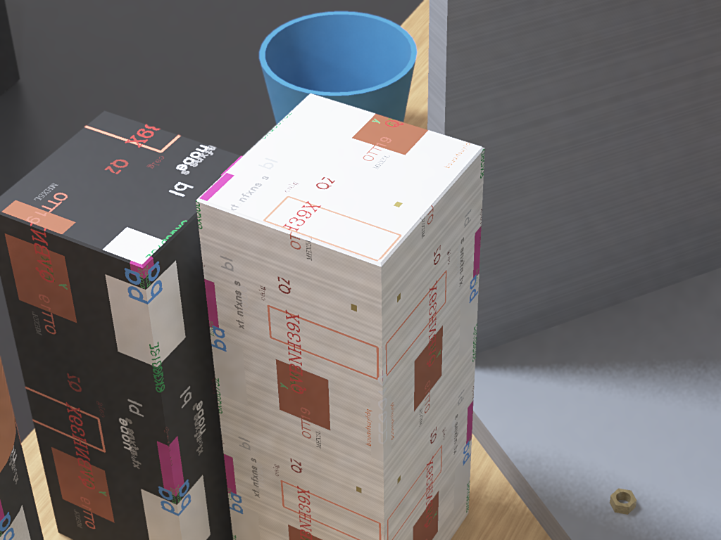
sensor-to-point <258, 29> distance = 2.592 m
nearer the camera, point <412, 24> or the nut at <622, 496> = the nut at <622, 496>
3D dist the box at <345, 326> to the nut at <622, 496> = 0.194 m
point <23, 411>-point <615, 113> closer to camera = point <615, 113>
